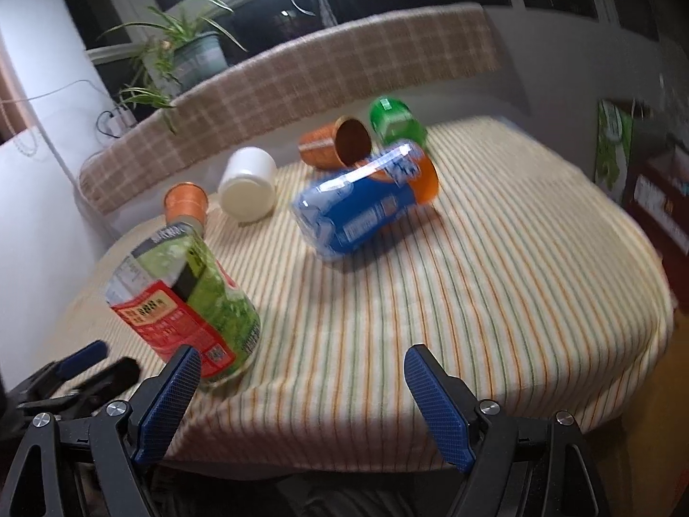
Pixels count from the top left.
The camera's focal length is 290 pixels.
In terms of the image's left and right, which way does the plain white cup go to reach the pale yellow ribbed cloth at (531, 287)? Answer in JSON. Answer: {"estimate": "right"}
Toward the pale yellow ribbed cloth at (531, 287) in the image: is the plain white cup moved up or down? Answer in JSON. Answer: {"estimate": "down"}
What depth direction, closer to the camera or farther from it, takes the pale yellow ribbed cloth at (531, 287) to the plain white cup? Answer in JSON. Answer: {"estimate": "farther"}
Is the width of the plain white cup too great for fingers that open to 1 inch? Answer in JSON. Answer: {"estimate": true}
